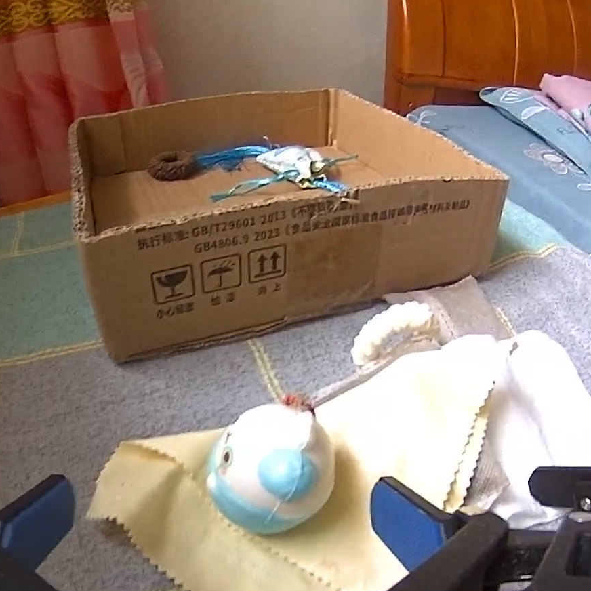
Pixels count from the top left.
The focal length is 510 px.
> Suppose the cardboard box at (179,266) gets flicked horizontally so it leaves the picture as soon as possible. Does it go left or right?
Left
> A puck slides from the cardboard box at (179,266) horizontally toward the right border of the image. Will it go over the image's central vertical line?
Yes
